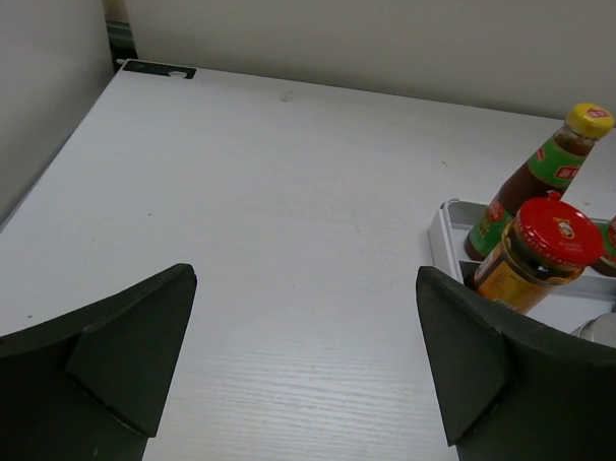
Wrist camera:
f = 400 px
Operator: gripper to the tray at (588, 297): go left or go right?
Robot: Looks like right.
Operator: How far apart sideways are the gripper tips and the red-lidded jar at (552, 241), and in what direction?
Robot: Close to 7.1 in right.
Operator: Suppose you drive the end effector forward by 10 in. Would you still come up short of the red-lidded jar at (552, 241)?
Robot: No
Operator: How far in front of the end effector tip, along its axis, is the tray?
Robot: 5.5 in forward.
